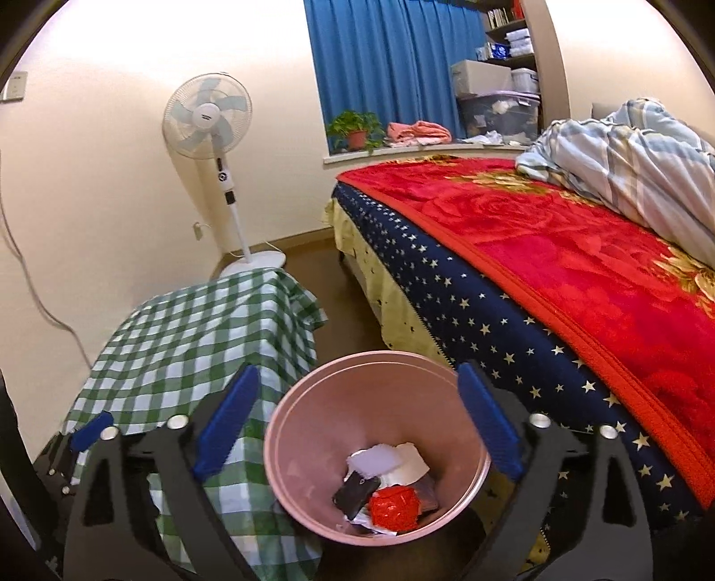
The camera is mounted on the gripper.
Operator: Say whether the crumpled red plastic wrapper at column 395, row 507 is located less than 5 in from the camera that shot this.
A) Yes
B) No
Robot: B
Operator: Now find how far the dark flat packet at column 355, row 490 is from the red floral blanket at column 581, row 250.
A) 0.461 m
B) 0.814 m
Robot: A
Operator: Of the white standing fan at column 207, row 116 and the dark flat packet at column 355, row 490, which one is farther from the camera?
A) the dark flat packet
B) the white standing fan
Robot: B
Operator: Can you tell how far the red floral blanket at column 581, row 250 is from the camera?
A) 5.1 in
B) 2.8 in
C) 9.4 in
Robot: C
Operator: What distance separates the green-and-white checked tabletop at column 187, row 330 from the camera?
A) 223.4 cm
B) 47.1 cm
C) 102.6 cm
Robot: B
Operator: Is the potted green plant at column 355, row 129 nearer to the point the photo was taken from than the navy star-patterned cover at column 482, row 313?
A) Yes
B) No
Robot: B
